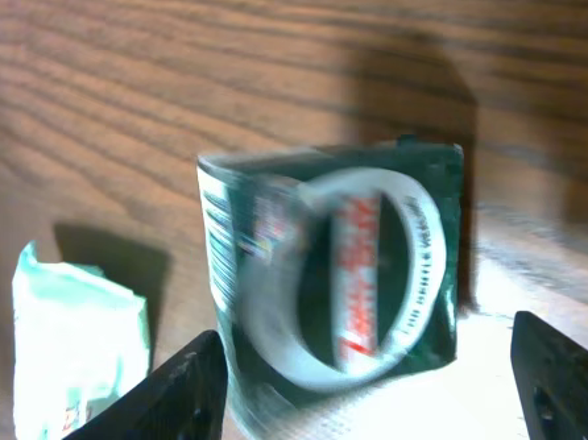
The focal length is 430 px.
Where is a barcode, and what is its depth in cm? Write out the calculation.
Location: (214, 191)
Edge pixels: (212, 176), (227, 309)
Apparent span = sqrt((227 - 212)^2 + (309 - 176)^2) = 134 px
Actual span: about 3.0 cm
Distance = focal length * actual span / apparent span = 430 * 3.0 / 134 = 9.6 cm
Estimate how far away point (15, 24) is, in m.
0.200
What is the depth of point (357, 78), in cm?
13.3
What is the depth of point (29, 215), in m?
0.227
